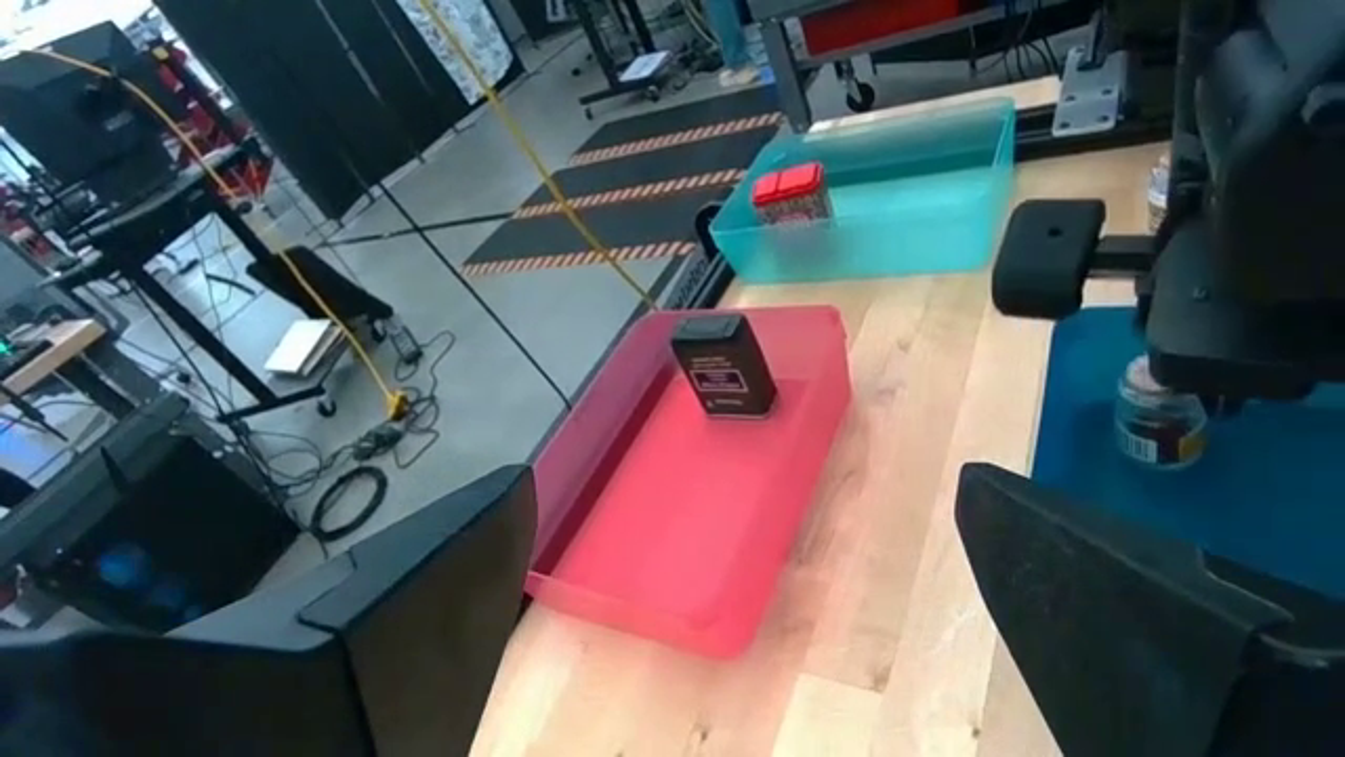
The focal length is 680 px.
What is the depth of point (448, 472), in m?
2.236
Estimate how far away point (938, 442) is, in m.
0.451
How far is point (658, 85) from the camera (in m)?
4.477
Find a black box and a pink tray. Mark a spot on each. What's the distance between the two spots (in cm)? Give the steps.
Black box: at (717, 348), depth ≈ 49.9 cm
Pink tray: at (675, 490), depth ≈ 51.1 cm
Difference across the image ≈ 11.1 cm
Depth difference = 51.1 - 49.9 = 1.2 cm
Distance = √(difference across the image² + depth difference²) = √(11.1² + 1.2²) = 11.2 cm
